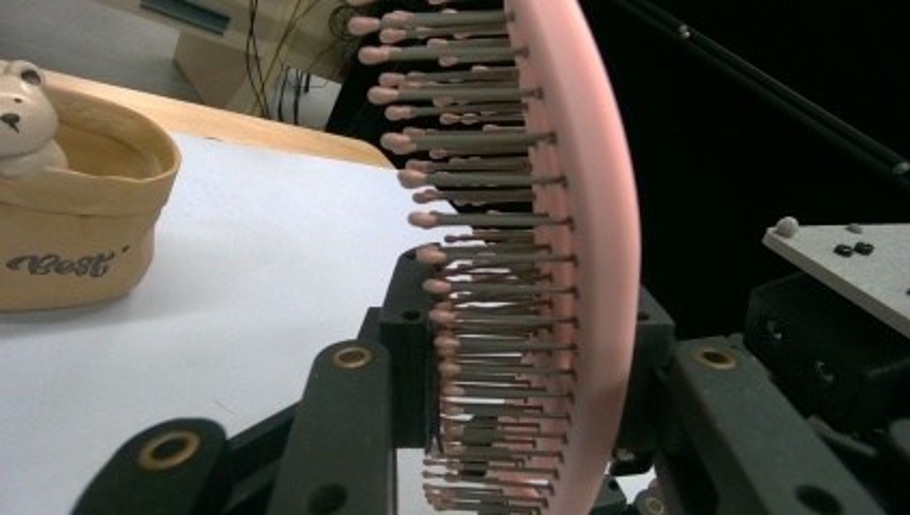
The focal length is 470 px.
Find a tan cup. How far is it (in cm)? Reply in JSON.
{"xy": [80, 211], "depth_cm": 18.1}
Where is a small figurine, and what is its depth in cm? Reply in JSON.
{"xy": [28, 149], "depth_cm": 15.7}
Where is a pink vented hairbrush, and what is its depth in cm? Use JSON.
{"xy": [533, 286], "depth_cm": 7.9}
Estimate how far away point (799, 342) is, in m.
0.136
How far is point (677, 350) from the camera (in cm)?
7.5
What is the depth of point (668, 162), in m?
1.044
